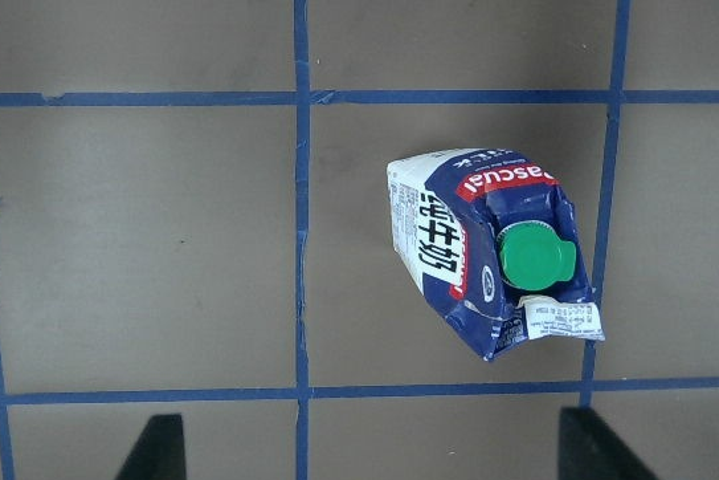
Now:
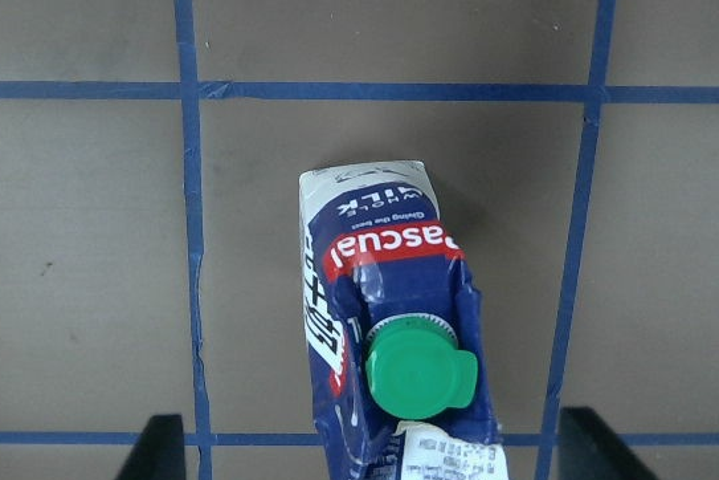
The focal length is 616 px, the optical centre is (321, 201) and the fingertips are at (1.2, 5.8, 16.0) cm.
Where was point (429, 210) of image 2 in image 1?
[526, 158]
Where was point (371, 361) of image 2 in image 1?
[503, 251]
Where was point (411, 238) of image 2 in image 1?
[520, 173]
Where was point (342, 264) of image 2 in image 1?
[476, 190]
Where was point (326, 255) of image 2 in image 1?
[459, 187]
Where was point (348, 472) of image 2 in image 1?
[491, 329]
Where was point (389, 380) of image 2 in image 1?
[516, 263]
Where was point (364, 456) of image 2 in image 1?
[503, 314]
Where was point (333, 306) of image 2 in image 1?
[475, 216]
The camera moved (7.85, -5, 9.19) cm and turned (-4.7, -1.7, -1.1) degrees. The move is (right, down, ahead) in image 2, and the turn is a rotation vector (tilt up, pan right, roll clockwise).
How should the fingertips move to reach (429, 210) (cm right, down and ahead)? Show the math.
Match in image 1: (526, 158)
Lens distortion: small
Corrected for the turn = (526, 158) rotated by (4.7, 1.7, 1.1) degrees = (550, 110)
Shift in x = 550 - 429 = 121 px
Pixels from centre = 550 - 321 = 229 px
Depth = (focal length · move right - pixels from centre · move ahead) / shift = (616 · 7.85 - 229 · 9.19) / 121 = (4835.6 - 2104.51) / 121 = 2731.09 / 121 = 22.6 cm
Right of the camera = (x - centre x) · depth / focal length = (429 - 321) · 22.6 / 616 = 4.0 cm
Down from the camera = (y - centre y) · depth / focal length = (210 - 201) · 22.6 / 616 = 0.3 cm
Offset = (right, down, depth) - fingertips = (4.0, 0.3, 22.6) - (1.2, 5.8, 16.0) = (2.8, -5.5, 6.6) cm
Would closing now pinch that exact spot? no
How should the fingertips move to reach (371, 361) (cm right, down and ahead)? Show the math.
Match in image 1: (503, 251)
Lens distortion: small
Corrected for the turn = (503, 251) rotated by (4.7, 1.7, 1.1) degrees = (522, 204)
Shift in y = 204 - 361 = -157 px
Pixels from centre = 204 - 201 = 3 px
Depth = (focal length · move down - pixels from centre · move ahead) / shift = (616 · (-5) - 3 · 9.19) / (-157) = (-3080 - 27.57) / (-157) = -3107.57 / (-157) = 19.8 cm
Right of the camera = (x - centre x) · depth / focal length = (371 - 321) · 19.8 / 616 = 1.6 cm
Down from the camera = (y - centre y) · depth / focal length = (361 - 201) · 19.8 / 616 = 5.1 cm
Offset = (right, down, depth) - fingertips = (1.6, 5.1, 19.8) - (1.2, 5.8, 16.0) = (0.4, -0.7, 3.8) cm
Would closing now pinch that exact spot? no
